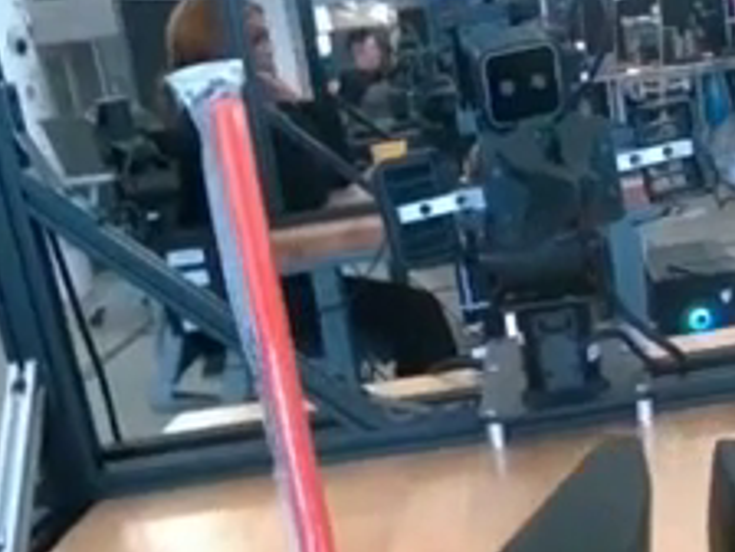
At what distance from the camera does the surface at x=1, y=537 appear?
70.1 cm
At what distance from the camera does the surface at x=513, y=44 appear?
61.1 cm
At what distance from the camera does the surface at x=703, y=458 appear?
64.2 cm
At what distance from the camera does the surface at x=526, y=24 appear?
62.8 cm
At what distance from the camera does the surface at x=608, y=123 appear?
60.6 cm
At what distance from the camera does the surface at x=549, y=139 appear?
60.0 cm
